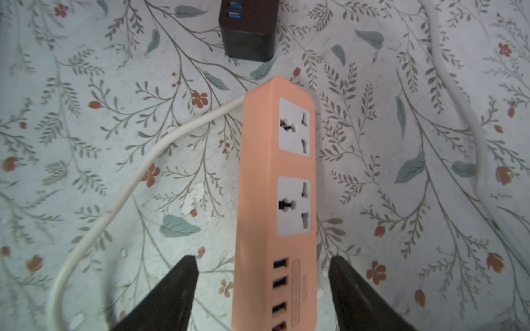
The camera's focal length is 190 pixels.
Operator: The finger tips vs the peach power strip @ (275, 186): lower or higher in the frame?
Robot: Lower.
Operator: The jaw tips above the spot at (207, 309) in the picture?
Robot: Yes.
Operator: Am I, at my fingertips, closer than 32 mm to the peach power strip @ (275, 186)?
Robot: No.
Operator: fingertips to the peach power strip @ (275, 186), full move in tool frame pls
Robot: 7 mm to the right, 24 mm up, 34 mm forward.
